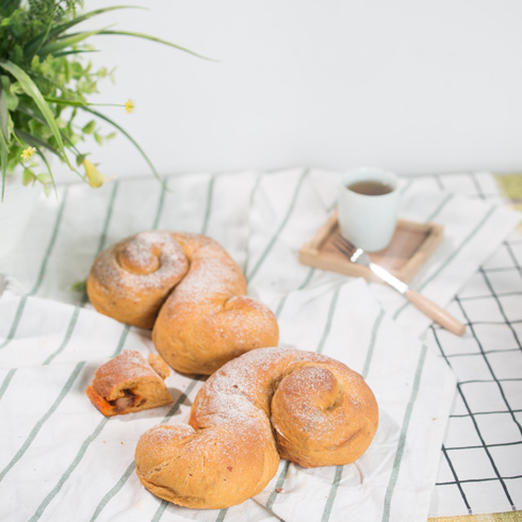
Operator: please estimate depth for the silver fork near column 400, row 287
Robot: 93.6 cm
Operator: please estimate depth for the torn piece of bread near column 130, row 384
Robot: 81.1 cm
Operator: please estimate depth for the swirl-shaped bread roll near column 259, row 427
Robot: 76.3 cm
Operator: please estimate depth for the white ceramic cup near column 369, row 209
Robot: 95.1 cm
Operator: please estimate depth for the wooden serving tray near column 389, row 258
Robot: 98.8 cm
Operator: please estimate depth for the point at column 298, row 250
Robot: 101.5 cm
